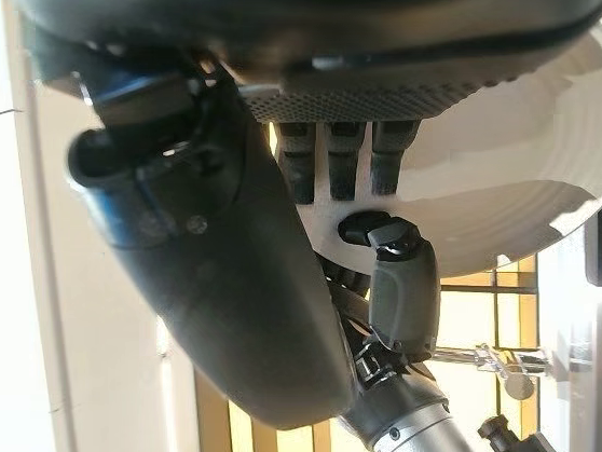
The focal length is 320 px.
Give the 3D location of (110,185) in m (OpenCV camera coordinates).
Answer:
(-0.028, -0.006, 0.049)

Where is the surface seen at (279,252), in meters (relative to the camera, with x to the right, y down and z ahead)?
(-0.004, 0.005, 0.062)

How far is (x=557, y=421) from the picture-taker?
0.447 metres

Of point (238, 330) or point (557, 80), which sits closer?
point (238, 330)

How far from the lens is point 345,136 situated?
0.128 meters

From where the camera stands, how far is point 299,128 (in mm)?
120

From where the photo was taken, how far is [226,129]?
53mm

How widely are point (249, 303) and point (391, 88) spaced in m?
0.050

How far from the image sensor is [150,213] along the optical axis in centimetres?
5.1

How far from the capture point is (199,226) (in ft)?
0.178

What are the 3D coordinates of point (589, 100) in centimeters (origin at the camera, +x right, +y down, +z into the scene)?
(12.7, -5.5, 14.2)

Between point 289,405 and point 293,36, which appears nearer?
point 293,36

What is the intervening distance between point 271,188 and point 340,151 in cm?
8.6

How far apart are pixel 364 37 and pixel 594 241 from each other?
1.761ft

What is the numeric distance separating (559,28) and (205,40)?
5.1cm

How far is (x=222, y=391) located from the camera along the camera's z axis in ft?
0.224

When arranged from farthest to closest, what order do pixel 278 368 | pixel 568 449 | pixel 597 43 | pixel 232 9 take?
pixel 568 449
pixel 597 43
pixel 278 368
pixel 232 9

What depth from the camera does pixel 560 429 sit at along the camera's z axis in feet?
1.451

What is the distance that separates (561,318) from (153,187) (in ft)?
1.911

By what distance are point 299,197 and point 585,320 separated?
50.0 centimetres

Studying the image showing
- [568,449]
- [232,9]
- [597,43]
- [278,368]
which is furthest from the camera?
[568,449]

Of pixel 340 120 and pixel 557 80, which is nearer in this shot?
pixel 340 120

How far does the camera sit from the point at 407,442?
0.191 m
